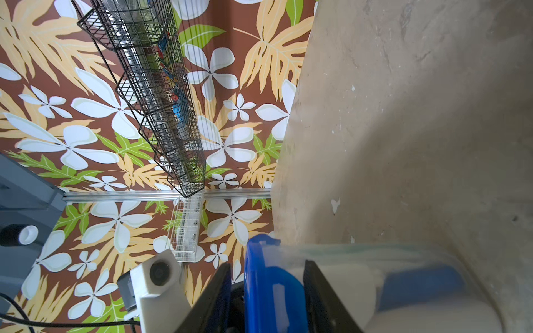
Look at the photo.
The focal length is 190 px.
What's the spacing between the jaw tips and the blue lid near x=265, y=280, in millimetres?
Right now, the blue lid near x=265, y=280 is 6 mm from the gripper tips.

